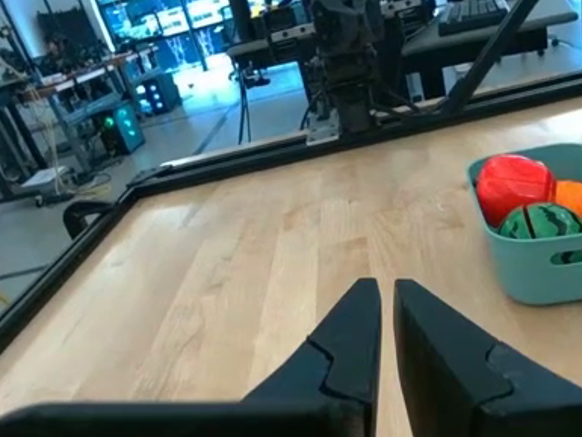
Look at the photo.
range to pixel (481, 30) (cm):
98
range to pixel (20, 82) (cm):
387
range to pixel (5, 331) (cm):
50
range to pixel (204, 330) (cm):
42
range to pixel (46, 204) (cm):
409
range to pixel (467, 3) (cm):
121
